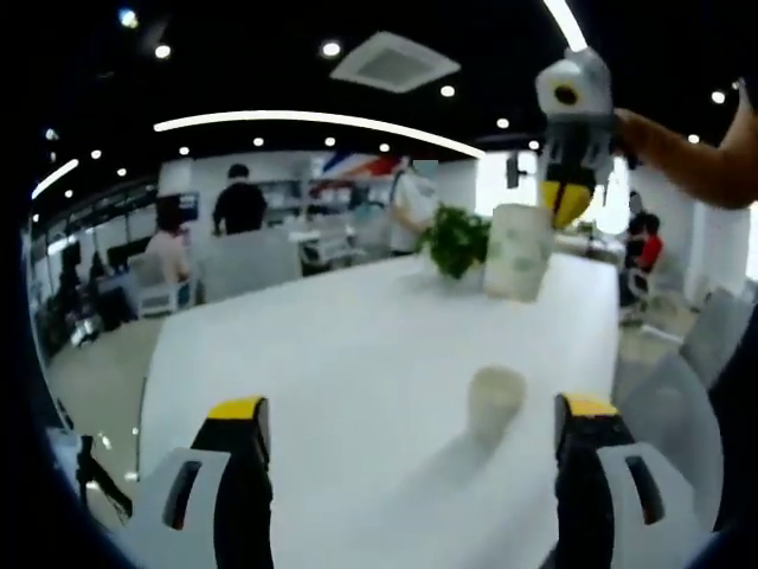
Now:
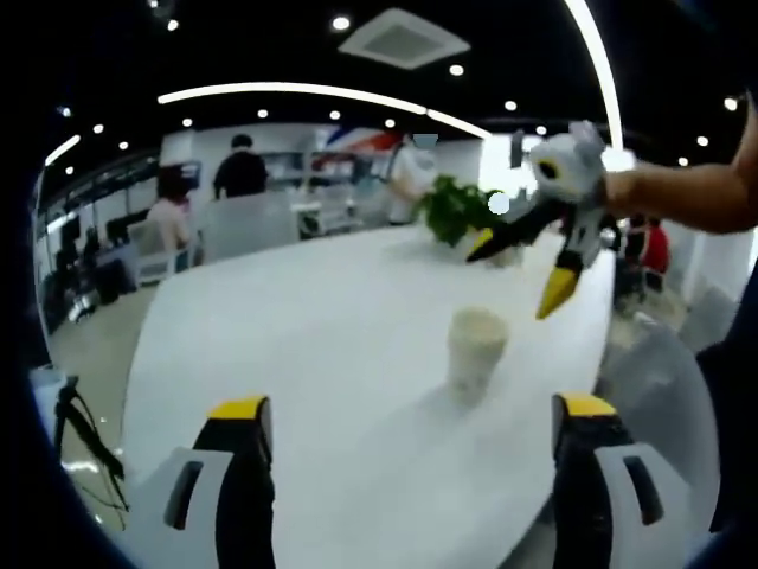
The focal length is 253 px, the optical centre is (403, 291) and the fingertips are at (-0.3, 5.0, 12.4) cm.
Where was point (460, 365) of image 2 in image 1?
[480, 421]
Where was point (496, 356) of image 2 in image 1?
[516, 409]
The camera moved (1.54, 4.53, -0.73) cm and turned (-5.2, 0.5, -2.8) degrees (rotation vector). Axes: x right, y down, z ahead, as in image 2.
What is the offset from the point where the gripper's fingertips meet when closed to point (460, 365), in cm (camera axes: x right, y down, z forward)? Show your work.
Match in image 1: (480, 421)
Lens distortion: too large to triangulate
Depth by eye: about 28.3 cm
Right of the camera: about 6.6 cm
Down from the camera: about 8.8 cm
Offset = (right, down, depth) - fingertips = (6.6, 8.8, 28.3) - (-0.3, 5.0, 12.4) = (6.9, 3.8, 15.9) cm
Is that point where the fingertips would close? no
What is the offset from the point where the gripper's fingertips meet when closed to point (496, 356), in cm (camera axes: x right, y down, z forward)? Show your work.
Match in image 1: (516, 409)
Lens distortion: too large to triangulate
Depth by eye: about 26.8 cm
Right of the camera: about 10.6 cm
Down from the camera: about 7.4 cm
Offset = (right, down, depth) - fingertips = (10.6, 7.4, 26.8) - (-0.3, 5.0, 12.4) = (10.9, 2.4, 14.4) cm
Is that point where the fingertips would close? no
